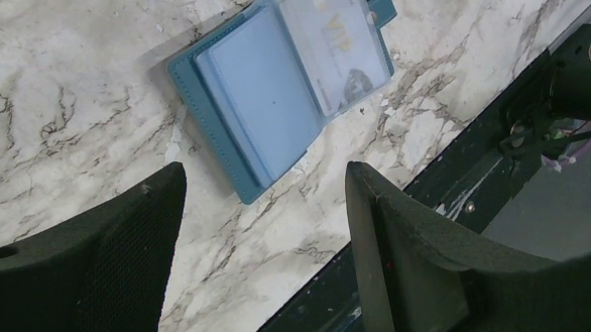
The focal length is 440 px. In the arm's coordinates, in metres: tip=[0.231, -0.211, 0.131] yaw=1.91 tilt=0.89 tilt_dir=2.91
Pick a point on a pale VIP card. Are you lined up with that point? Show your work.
Pale VIP card: at (325, 5)
Spot straight below the gripper: (151, 120)
Error right in the image ≈ 0.112 m
Error up in the image ≈ 0.068 m
Image right, in the arm's axes = (cos(yaw), sin(yaw)) = (cos(1.91), sin(1.91)) = (-0.333, 0.943)
Image up, in the arm's axes = (-sin(yaw), cos(yaw)) = (-0.943, -0.333)
Move = error right × image right + error up × image up = 0.112 × (-0.333, 0.943) + 0.068 × (-0.943, -0.333) = (-0.101, 0.083) m
New position = tip + move = (0.231, -0.211) + (-0.101, 0.083) = (0.130, -0.128) m
Length of the move = √((-0.101)² + 0.083²) = 0.131 m
Lined up (within 0.02 m)? 0.131 ≥ 0.02, so no
